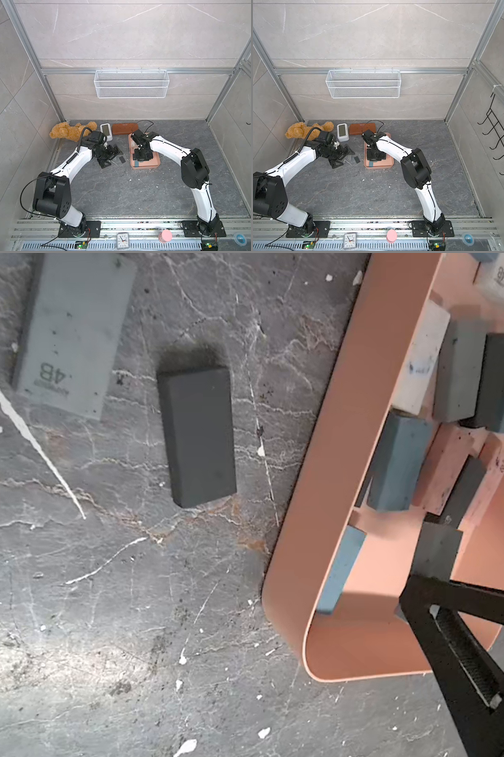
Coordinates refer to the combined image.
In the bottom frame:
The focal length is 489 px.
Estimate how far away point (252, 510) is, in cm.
21.3
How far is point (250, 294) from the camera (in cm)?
17.5
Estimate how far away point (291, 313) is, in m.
0.188
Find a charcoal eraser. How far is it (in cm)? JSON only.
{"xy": [197, 435], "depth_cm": 17.6}
